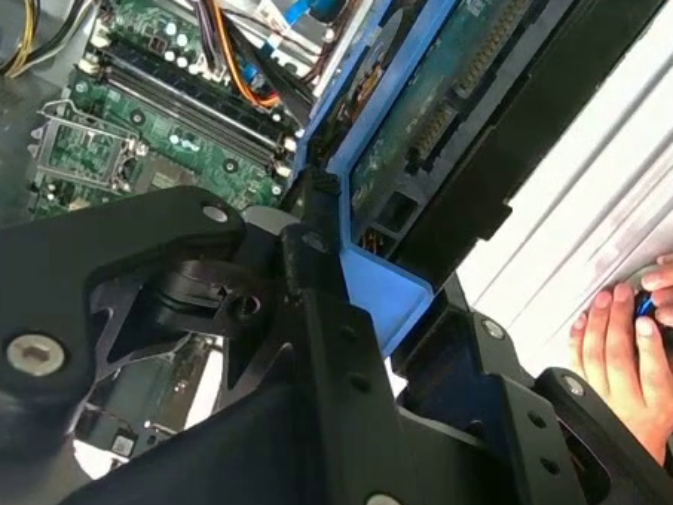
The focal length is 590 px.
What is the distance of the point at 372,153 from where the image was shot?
0.15 m

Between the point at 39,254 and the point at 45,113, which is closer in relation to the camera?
the point at 39,254

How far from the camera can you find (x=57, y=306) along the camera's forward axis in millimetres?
72

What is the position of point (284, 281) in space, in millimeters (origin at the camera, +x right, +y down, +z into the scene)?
(-9, 5, 106)

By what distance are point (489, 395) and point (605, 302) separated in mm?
442

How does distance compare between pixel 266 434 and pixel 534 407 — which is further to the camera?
pixel 534 407

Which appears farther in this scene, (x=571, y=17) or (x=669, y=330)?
(x=669, y=330)

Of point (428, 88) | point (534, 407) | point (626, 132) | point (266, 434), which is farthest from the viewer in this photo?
point (626, 132)

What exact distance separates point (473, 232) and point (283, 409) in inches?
2.48

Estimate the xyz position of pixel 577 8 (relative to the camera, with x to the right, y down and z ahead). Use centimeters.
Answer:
(4.2, -4.2, 10.3)

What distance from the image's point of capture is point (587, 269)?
49.7 cm

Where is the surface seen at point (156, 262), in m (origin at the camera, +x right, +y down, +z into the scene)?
(-0.028, 0.002, 0.092)

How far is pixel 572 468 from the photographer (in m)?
0.09

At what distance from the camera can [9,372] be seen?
0.06 m

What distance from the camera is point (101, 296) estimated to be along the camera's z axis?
8.7 centimetres

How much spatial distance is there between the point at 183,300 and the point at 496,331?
0.07 metres

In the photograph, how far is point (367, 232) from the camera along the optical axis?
0.425 ft

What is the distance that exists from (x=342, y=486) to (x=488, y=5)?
0.10m

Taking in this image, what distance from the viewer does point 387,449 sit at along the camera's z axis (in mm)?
71

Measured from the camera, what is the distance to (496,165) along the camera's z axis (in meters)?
0.12

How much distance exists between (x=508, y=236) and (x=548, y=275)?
0.176ft

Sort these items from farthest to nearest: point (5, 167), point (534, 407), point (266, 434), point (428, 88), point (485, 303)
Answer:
point (485, 303) → point (5, 167) → point (428, 88) → point (534, 407) → point (266, 434)

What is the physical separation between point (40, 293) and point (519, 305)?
48.8 cm
